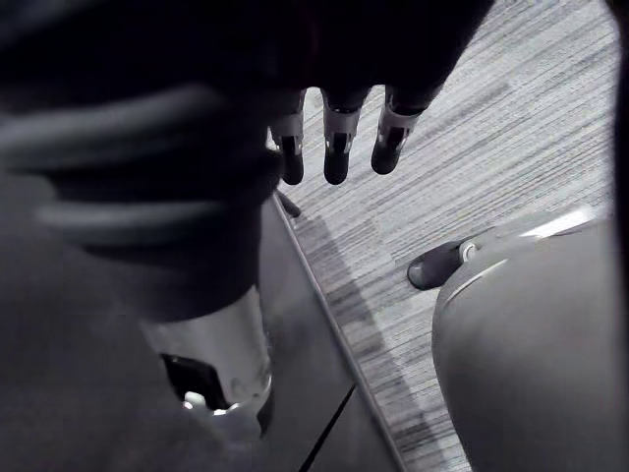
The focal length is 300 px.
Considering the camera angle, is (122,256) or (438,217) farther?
(438,217)

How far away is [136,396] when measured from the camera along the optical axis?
5.24 inches

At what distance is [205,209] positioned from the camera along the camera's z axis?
54mm

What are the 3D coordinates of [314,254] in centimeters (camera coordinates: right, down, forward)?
(1.8, 1.9, 71.1)

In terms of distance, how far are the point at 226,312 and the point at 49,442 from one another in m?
0.090

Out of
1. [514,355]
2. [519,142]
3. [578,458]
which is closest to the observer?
[578,458]

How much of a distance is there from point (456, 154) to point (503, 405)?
0.604 meters

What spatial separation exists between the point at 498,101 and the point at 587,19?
0.226 metres

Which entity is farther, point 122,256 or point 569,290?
point 569,290

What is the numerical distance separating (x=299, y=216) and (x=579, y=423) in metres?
0.663

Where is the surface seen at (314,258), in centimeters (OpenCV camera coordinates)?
(1.8, 2.9, 71.0)

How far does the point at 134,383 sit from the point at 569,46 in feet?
2.829

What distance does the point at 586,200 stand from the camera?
21.04 inches

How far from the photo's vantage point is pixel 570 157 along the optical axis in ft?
1.806

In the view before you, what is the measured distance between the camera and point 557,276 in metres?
0.150

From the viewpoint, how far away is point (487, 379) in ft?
0.439

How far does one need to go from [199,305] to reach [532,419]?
0.425 ft

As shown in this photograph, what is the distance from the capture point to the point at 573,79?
563 millimetres

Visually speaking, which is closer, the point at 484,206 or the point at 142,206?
the point at 142,206

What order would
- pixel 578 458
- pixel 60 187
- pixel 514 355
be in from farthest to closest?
pixel 514 355 → pixel 578 458 → pixel 60 187

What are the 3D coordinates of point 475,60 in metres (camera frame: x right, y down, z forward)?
(0.356, -0.391, 0.628)

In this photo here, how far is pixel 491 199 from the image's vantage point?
1.928 ft

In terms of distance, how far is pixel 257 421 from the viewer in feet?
0.290
